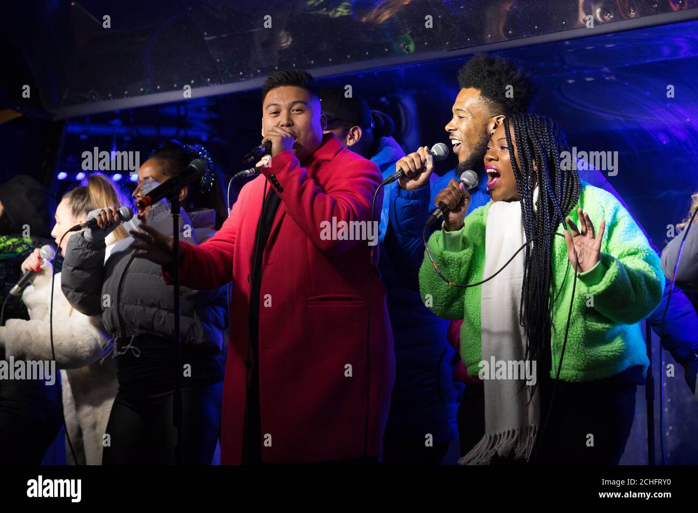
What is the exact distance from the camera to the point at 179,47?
152 inches

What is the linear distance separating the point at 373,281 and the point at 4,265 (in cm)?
184

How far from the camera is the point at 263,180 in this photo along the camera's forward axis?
273 centimetres

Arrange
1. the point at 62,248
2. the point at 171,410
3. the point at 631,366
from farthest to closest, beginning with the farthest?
the point at 62,248, the point at 171,410, the point at 631,366

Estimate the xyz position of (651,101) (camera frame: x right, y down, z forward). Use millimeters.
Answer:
(1248, -639, 3238)

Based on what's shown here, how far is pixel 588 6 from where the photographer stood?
3.12 meters

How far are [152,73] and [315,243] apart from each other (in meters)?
1.87

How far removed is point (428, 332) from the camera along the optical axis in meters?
3.19

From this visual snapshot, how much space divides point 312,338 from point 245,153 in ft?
4.91

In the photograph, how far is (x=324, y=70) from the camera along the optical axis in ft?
11.7

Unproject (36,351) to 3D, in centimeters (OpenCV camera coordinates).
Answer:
(-132, 40, 333)

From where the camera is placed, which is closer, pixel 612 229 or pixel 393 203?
pixel 612 229

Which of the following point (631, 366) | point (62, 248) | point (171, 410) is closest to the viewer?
point (631, 366)

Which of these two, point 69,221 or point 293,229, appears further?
point 69,221

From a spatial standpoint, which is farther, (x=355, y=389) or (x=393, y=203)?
(x=393, y=203)

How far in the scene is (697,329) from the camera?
2.92 meters

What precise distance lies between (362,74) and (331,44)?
0.68 ft

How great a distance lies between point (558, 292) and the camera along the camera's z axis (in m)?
2.42

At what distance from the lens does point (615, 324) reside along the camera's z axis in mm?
2328

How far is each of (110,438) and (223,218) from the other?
1.01m

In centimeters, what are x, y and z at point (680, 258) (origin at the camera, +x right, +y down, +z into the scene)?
(111, 1, 263)

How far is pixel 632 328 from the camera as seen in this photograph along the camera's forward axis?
93.6 inches
